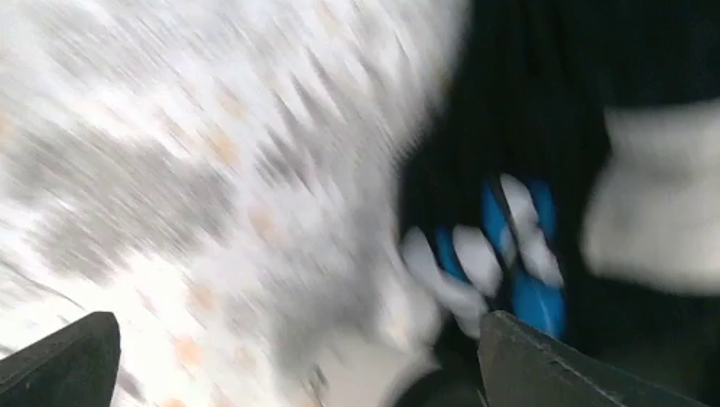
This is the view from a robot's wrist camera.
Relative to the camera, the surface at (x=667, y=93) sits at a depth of 44 cm.
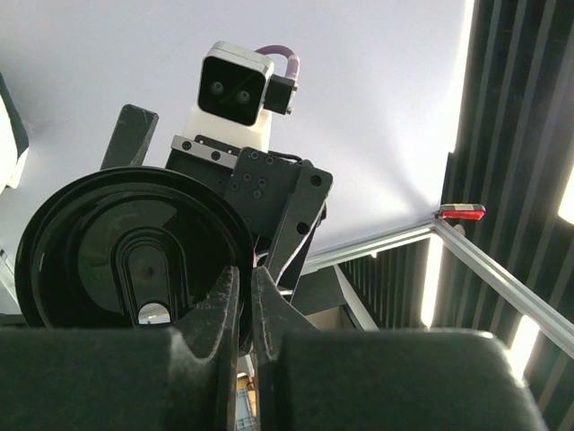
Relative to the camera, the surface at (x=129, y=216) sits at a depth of 14 cm.
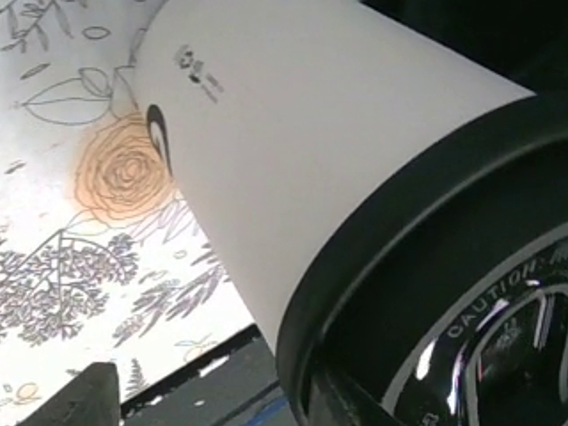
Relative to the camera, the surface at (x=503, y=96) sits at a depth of 14 cm.
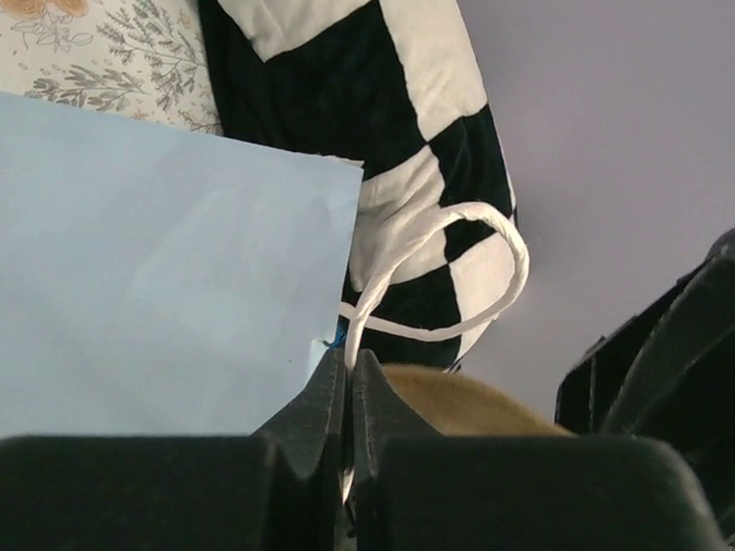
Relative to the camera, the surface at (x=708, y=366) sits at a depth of 19 cm.
